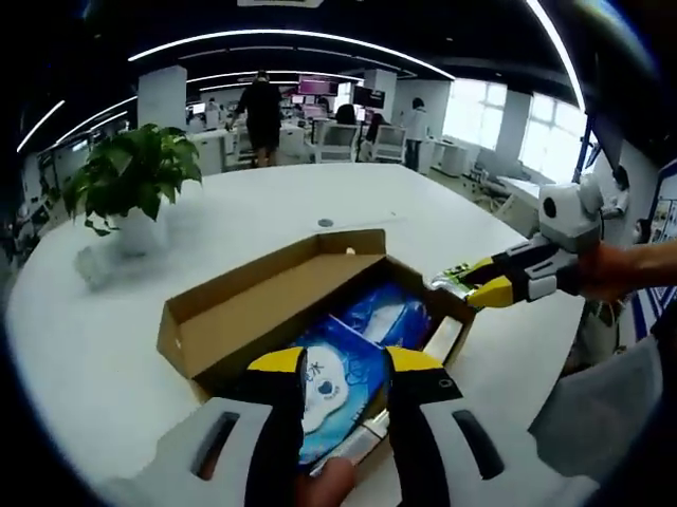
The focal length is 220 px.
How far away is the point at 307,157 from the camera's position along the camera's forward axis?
2.79 m

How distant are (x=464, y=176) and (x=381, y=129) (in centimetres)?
286.8

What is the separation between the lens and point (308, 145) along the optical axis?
2.64m

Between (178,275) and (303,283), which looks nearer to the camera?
(303,283)

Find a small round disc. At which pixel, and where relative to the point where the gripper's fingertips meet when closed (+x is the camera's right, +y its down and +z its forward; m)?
(324, 224), offset (-0.053, -0.118, 0.421)

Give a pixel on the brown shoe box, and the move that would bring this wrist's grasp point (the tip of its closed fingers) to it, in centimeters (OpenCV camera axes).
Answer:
(189, 330), offset (-19.9, 5.0, 9.8)

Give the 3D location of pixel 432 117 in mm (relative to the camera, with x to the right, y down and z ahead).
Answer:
(2352, -3708, 5058)

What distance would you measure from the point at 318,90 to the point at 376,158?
1.40 meters

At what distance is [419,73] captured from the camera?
4.65 meters

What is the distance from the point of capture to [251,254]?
0.42 m

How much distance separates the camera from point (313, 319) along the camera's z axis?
0.799 feet

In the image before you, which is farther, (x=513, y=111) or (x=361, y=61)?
(x=361, y=61)

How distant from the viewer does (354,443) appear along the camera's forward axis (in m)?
0.16

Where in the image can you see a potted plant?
(133,174)

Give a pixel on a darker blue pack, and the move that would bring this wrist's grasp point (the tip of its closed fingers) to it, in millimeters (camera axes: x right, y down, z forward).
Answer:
(387, 313), offset (54, 28, 151)

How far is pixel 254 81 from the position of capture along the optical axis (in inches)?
73.59

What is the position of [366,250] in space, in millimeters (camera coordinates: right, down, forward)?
(30, -1, 344)

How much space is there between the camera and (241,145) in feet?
8.34

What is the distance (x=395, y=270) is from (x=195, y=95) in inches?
281.33

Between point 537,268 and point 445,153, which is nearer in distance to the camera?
point 537,268

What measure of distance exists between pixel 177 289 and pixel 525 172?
528.4 centimetres
